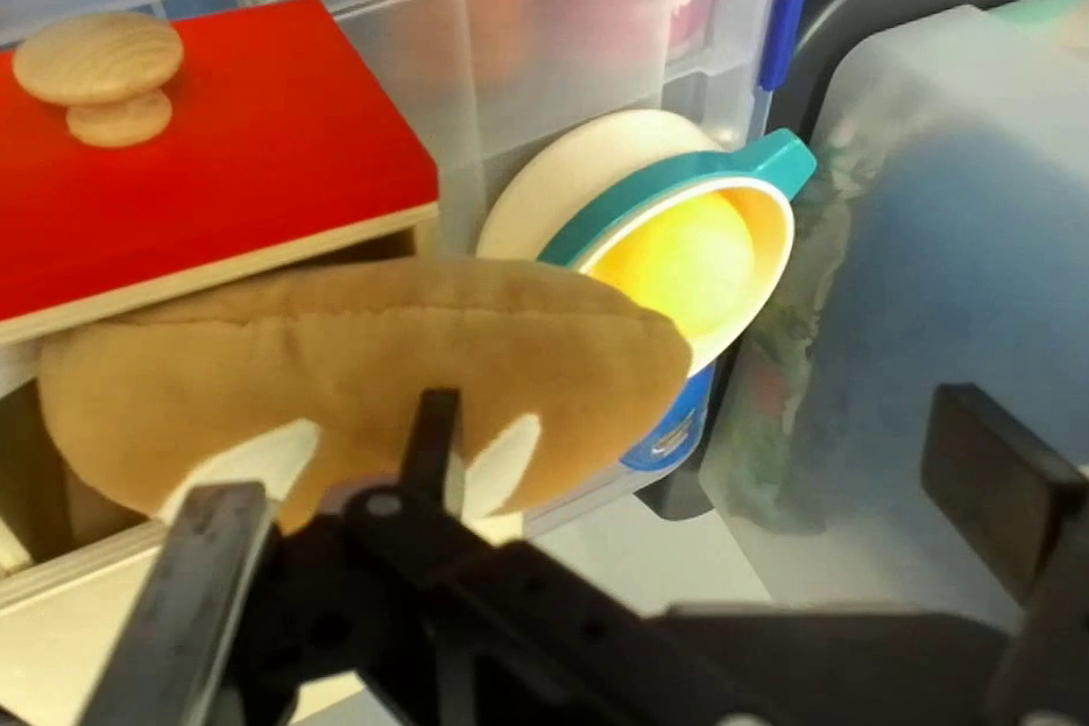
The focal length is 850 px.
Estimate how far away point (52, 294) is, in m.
0.159
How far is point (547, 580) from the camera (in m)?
0.092
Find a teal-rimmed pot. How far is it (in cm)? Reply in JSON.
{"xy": [606, 190], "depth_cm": 30.8}
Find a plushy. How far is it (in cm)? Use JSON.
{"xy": [361, 358], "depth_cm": 16.4}
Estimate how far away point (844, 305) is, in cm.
50.9
